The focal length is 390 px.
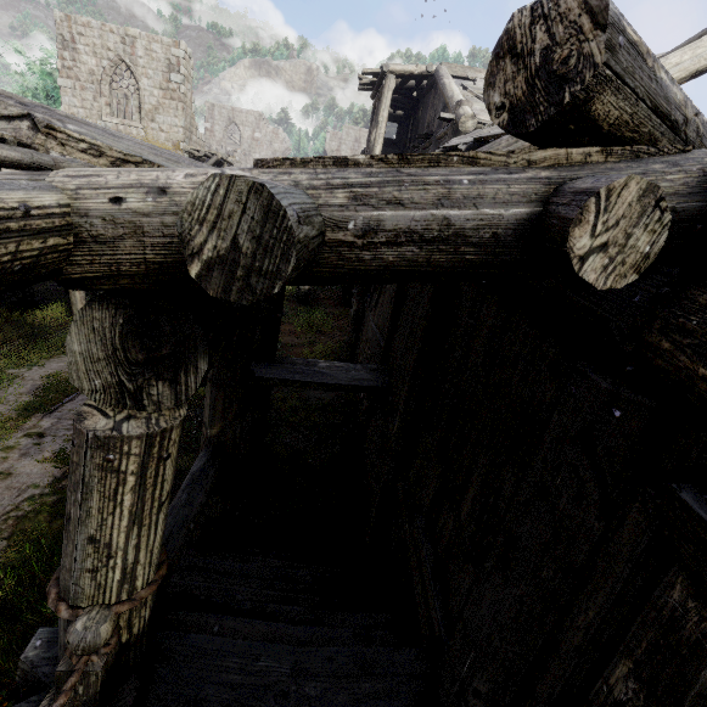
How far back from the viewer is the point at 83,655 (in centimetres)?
188

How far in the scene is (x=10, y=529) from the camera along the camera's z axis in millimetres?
5430

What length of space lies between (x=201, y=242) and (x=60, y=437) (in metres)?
8.30

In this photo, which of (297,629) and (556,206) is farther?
(297,629)

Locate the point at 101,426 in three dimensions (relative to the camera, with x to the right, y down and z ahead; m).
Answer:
(-1.01, 0.29, 1.61)

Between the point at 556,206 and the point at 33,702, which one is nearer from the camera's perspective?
the point at 556,206

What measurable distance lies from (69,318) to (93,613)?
1448cm

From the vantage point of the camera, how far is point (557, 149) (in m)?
1.40

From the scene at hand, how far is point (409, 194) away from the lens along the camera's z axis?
4.31 feet

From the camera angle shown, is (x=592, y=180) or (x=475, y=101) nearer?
(x=592, y=180)

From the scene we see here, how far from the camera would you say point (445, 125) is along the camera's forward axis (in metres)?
13.7

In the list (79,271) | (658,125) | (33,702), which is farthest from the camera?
(33,702)

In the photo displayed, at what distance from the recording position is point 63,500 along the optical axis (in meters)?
6.00

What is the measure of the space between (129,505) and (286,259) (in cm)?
143

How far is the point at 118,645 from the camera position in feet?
6.87

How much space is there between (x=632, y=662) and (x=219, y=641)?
2.32 m

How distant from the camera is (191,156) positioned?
2419 cm

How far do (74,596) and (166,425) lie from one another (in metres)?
1.01

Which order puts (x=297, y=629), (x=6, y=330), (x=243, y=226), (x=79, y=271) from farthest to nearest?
1. (x=6, y=330)
2. (x=297, y=629)
3. (x=79, y=271)
4. (x=243, y=226)

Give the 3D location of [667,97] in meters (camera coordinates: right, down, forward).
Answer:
(1.28, -1.05, 1.52)

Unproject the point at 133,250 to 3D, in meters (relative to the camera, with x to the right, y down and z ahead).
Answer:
(-0.73, -0.35, 1.32)

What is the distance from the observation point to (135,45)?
20.3 meters

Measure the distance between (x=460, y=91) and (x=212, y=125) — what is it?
37.9 metres
